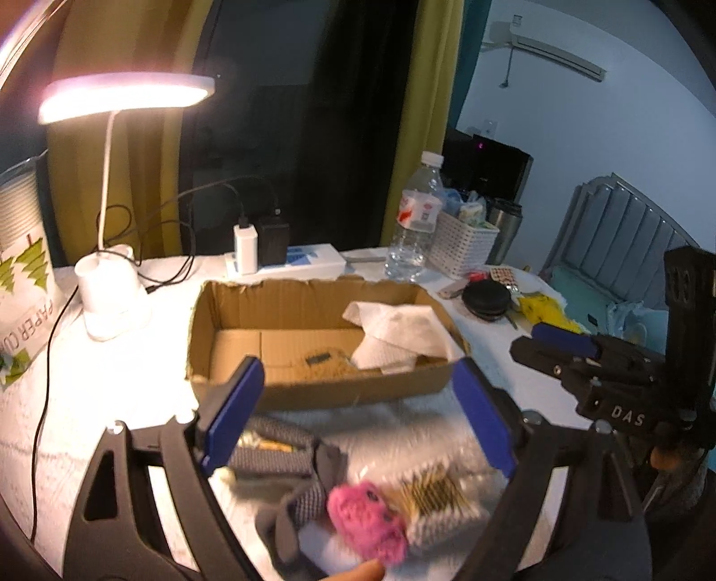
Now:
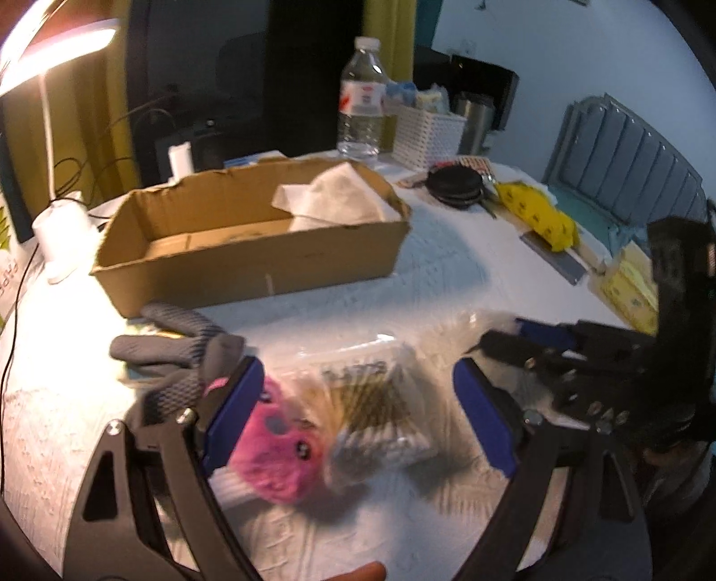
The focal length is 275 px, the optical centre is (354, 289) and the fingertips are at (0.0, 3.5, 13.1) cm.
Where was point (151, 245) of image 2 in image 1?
[220, 335]
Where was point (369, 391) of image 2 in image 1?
[432, 485]
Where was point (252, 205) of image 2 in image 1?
[325, 315]
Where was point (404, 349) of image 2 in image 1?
[456, 450]
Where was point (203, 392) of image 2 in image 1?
[328, 499]
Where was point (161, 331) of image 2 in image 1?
[267, 442]
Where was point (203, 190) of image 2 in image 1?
[281, 295]
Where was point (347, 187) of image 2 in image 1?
[425, 325]
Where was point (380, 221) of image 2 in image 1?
[447, 355]
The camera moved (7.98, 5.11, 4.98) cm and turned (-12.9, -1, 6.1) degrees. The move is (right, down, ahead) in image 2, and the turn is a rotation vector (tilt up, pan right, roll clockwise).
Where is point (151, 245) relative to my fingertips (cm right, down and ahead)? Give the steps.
In image 1: (220, 335)
Lens distortion: too large to triangulate
Depth ≈ 24.0 cm
Right of the camera ≈ -22.4 cm
Down from the camera ≈ -4.8 cm
Offset = (right, down, depth) − fingertips = (-22.4, -4.8, 24.0) − (0.0, 3.5, 13.1) = (-22.4, -8.3, 10.9) cm
Between the fingers? no
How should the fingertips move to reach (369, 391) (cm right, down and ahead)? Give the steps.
In image 1: (432, 485)
Lens distortion: too large to triangulate
Depth ≈ 14.4 cm
Right of the camera ≈ 0.8 cm
Down from the camera ≈ 5.6 cm
Offset = (right, down, depth) − fingertips = (0.8, 5.6, 14.4) − (0.0, 3.5, 13.1) = (0.8, 2.1, 1.3) cm
Between the fingers? no
